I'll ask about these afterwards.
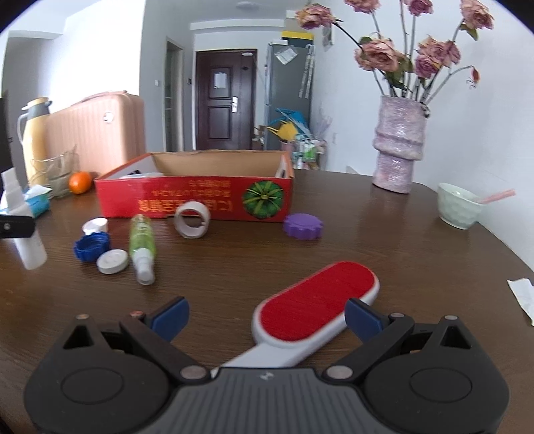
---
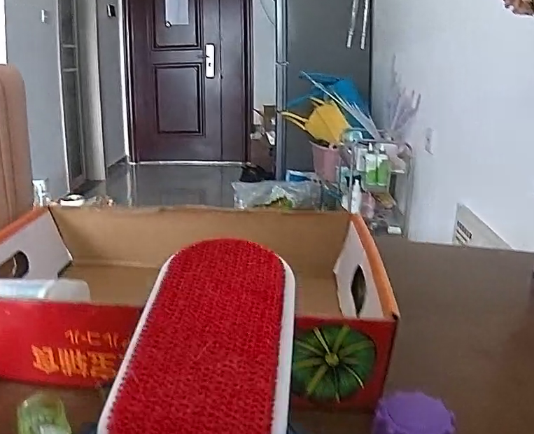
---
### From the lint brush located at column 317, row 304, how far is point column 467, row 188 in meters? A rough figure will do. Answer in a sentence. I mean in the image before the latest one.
The real-world distance between the lint brush located at column 317, row 304 and point column 467, row 188 is approximately 0.6 metres.

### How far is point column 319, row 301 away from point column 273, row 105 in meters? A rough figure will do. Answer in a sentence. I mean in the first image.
Point column 319, row 301 and point column 273, row 105 are 3.1 metres apart.

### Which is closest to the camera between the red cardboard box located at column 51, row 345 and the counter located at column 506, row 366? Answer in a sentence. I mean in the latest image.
Between the red cardboard box located at column 51, row 345 and the counter located at column 506, row 366, the one closer to the camera is the red cardboard box.

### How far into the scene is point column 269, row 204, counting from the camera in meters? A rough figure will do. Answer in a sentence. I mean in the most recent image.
The depth of point column 269, row 204 is 2.8 metres.

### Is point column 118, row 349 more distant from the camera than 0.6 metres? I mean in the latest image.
no

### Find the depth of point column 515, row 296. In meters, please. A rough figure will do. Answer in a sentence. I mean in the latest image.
The estimated depth of point column 515, row 296 from the camera is 0.5 metres.

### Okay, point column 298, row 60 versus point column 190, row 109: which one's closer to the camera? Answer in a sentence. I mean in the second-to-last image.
Between point column 298, row 60 and point column 190, row 109, the one that comes first in depth is point column 298, row 60.

